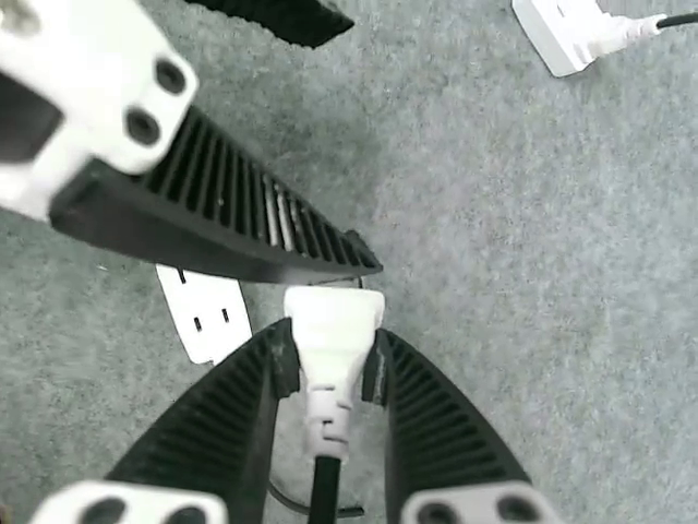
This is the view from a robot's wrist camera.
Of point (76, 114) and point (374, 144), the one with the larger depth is point (374, 144).
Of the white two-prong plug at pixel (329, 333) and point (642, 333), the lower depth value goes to the white two-prong plug at pixel (329, 333).
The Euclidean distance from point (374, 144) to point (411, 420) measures 6.8 inches.
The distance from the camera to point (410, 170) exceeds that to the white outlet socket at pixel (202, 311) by 1.7 inches.
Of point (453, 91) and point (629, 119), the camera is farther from point (629, 119).
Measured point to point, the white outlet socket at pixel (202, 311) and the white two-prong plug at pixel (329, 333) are 4.4 inches apart.
